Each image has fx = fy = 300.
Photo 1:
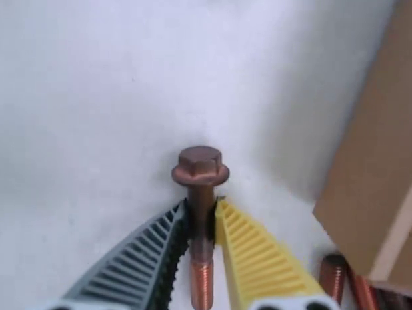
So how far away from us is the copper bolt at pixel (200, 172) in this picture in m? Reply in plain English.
The copper bolt at pixel (200, 172) is at a depth of 0.103 m.

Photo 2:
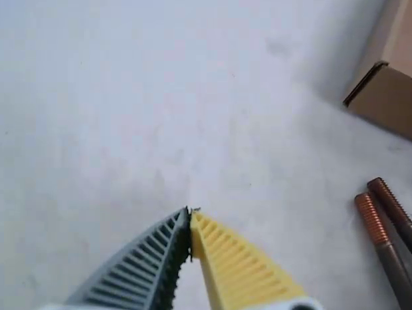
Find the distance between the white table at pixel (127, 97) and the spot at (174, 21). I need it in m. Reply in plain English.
The estimated distance from the spot at (174, 21) to the white table at pixel (127, 97) is 0.069 m.

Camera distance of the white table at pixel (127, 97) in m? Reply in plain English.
The white table at pixel (127, 97) lies at roughly 0.193 m from the camera.

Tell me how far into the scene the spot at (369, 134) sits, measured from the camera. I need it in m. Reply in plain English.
The spot at (369, 134) is at a depth of 0.186 m.

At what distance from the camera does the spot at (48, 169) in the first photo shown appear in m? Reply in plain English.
The distance between the lens and the spot at (48, 169) in the first photo shown is 0.120 m.

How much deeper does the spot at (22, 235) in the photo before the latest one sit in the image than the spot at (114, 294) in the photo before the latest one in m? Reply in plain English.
The camera's distance to the spot at (22, 235) in the photo before the latest one is greater than its distance to the spot at (114, 294) in the photo before the latest one by 0.050 m.

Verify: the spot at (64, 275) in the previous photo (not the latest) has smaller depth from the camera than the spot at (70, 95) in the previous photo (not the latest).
Nope

